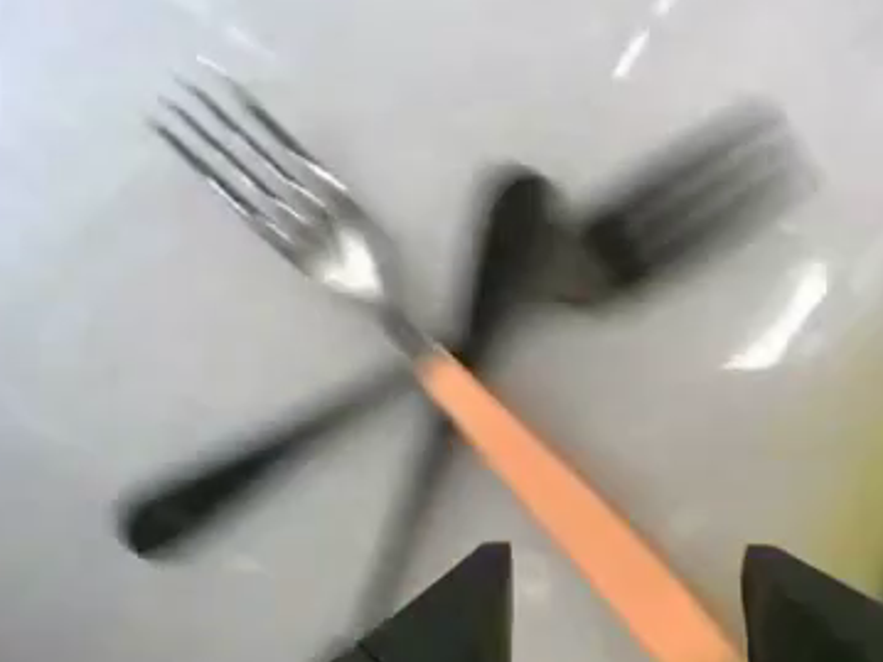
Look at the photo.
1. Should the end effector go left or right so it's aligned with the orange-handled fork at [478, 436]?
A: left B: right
A
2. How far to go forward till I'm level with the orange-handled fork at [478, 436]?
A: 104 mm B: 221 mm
A
